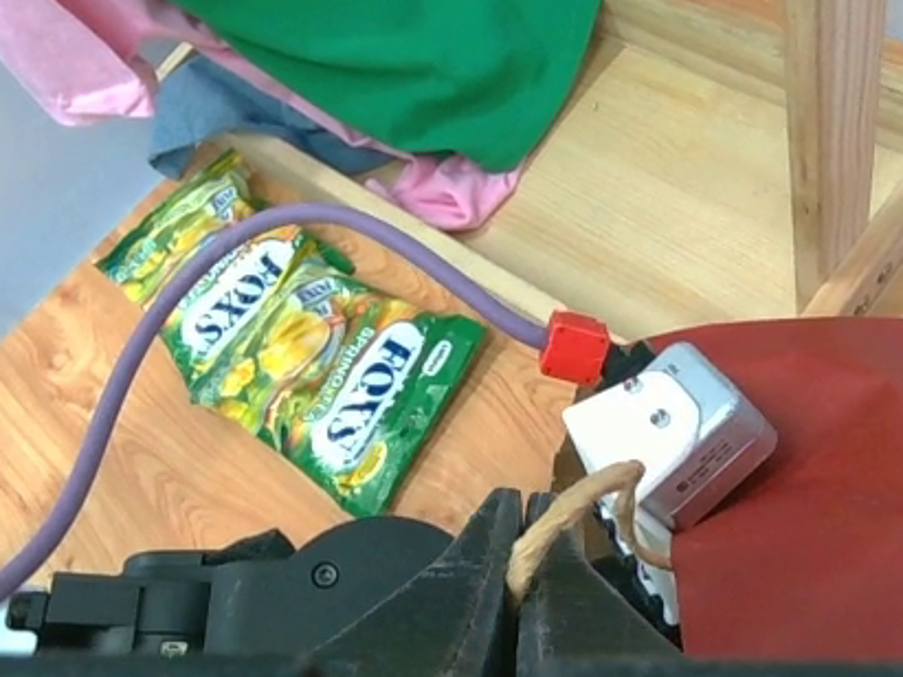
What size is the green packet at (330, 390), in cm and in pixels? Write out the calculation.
True span ≈ 12.2 cm
Edge pixels: (284, 456), (397, 299)
Span in the image = sqrt((397 - 284)^2 + (456 - 299)^2) = 193 px
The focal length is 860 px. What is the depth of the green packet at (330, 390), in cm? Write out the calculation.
Distance = focal length * true span / span in the image = 860 * 12.2 / 193 = 54.4 cm
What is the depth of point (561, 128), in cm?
59.9
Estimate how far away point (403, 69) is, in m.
0.550
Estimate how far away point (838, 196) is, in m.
0.393
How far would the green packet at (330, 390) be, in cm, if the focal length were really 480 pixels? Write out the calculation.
Distance = focal length * true span / span in the image = 480 * 12.2 / 193 = 30.3 cm
